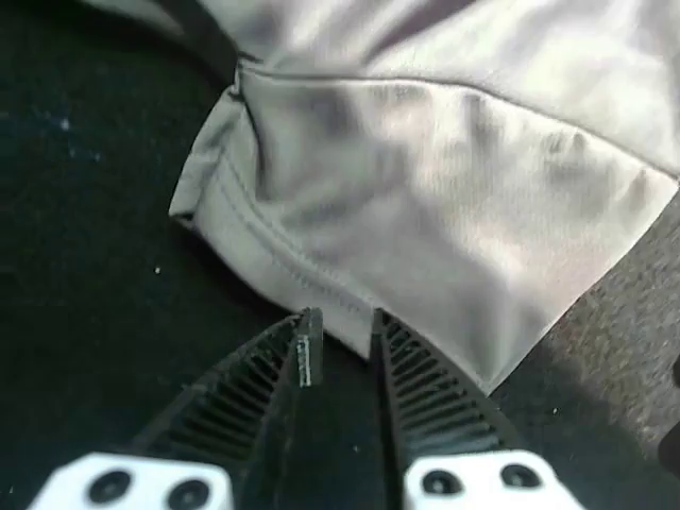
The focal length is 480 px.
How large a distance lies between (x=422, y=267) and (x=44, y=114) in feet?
0.416

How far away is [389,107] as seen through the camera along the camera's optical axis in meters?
0.144

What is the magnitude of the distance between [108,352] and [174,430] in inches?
3.83

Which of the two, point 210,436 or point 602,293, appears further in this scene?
point 602,293

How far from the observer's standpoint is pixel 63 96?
0.149 m

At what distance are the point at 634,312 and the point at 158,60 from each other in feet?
0.631

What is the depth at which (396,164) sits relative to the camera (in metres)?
0.147

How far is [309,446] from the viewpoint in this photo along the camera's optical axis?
18.6 cm

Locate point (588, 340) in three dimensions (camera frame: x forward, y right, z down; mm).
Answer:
(188, 98, 36)

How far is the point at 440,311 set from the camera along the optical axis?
15.6cm

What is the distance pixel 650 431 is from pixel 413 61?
18.0 centimetres

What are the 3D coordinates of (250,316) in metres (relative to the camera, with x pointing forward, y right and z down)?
(0.172, -0.030, 0.024)

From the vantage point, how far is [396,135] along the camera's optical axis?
0.477 ft

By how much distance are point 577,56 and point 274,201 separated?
0.102 meters

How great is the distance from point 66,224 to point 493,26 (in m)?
0.146

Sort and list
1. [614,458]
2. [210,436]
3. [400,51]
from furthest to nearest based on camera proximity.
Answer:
[614,458] → [400,51] → [210,436]

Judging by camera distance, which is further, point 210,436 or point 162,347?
point 162,347

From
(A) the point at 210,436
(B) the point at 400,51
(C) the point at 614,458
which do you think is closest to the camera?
(A) the point at 210,436

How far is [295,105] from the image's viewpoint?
0.143 meters

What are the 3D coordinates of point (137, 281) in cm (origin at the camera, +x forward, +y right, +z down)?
(16.5, -6.7, 1.1)

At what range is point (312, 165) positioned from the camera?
0.146 metres

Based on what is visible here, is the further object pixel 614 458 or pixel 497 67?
pixel 614 458

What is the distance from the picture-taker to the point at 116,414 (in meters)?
0.177
